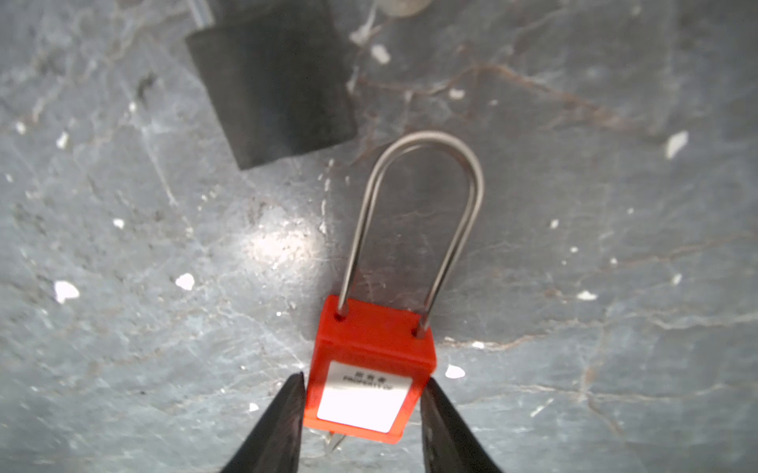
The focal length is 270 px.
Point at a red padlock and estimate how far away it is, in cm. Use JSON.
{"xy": [375, 357], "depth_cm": 8.3}
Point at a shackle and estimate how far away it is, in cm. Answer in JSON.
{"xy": [438, 140], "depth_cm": 7.3}
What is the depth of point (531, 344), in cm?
10.3
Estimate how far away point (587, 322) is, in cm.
9.7
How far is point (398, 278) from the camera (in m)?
0.093
